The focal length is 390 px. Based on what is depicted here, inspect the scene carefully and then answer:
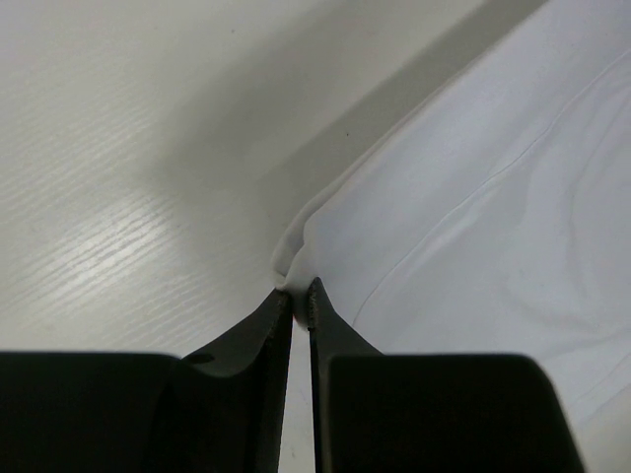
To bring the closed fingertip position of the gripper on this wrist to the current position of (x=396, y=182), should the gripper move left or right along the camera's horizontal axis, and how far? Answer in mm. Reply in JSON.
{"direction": "right", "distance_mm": 47}

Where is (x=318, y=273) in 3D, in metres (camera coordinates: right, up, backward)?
(0.002, -0.017, -0.198)

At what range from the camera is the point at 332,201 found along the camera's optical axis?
0.185 meters

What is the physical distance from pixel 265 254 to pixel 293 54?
11.3 cm

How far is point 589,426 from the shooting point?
1.123ft

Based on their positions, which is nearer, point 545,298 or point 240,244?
point 240,244

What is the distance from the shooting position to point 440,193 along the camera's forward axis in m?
0.213

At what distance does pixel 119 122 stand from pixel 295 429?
0.715ft

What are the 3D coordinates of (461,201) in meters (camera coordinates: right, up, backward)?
(0.085, 0.023, -0.225)

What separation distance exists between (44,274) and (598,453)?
46.9cm

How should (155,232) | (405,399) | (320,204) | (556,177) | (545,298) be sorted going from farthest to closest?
(545,298) → (556,177) → (155,232) → (320,204) → (405,399)

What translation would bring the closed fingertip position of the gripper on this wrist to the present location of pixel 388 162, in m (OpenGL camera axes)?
(0.042, 0.055, -0.039)

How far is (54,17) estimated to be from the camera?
180mm

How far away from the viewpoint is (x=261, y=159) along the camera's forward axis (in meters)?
0.218

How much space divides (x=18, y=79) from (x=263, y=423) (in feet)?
0.665

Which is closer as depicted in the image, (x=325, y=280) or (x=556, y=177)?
(x=325, y=280)

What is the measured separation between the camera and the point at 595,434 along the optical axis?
1.141ft

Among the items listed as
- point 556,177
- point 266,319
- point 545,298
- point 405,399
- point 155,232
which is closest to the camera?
point 405,399

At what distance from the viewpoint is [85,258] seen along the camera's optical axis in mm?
205

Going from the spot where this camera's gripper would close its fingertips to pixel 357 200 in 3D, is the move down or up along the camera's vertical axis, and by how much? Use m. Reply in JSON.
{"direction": "up", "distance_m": 0.036}

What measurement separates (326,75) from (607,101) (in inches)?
6.71

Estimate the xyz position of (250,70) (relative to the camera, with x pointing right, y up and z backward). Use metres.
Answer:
(-0.035, 0.091, -0.207)

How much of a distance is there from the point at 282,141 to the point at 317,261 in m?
0.073

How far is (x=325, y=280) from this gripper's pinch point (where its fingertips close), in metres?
0.054

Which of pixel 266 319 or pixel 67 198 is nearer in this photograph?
pixel 266 319

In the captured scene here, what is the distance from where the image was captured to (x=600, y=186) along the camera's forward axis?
0.831ft

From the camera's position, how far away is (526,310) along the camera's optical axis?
0.278m
